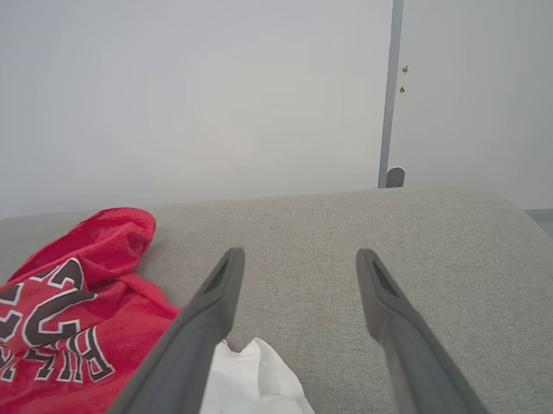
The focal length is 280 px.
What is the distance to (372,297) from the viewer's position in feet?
0.28

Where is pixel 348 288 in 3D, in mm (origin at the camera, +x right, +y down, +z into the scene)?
(76, 87, 299)

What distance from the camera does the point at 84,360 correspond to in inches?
9.65

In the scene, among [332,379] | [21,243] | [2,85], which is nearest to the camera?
[332,379]

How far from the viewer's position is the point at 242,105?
1.817 feet

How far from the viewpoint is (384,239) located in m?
0.35

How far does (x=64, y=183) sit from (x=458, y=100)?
885 millimetres

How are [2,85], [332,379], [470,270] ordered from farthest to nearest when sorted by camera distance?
[2,85] > [470,270] > [332,379]

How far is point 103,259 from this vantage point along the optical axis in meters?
0.31

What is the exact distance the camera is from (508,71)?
0.51 metres

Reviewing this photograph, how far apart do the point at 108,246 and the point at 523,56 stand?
2.401 feet

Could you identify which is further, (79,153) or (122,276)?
(79,153)

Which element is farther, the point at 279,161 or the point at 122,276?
the point at 279,161

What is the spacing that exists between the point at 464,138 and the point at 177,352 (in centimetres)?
71.0

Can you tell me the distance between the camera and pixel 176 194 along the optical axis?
2.262ft

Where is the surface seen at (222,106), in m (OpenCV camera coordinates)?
(-0.103, -0.194, 0.558)

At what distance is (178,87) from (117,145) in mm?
196

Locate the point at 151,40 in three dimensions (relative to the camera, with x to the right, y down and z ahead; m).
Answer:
(-0.212, -0.283, 0.494)

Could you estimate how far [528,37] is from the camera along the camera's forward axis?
465mm

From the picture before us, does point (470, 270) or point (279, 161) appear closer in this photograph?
point (470, 270)

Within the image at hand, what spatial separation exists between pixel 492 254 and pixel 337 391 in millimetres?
242

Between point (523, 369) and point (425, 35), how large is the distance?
1.687 feet

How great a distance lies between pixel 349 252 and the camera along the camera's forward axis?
340mm
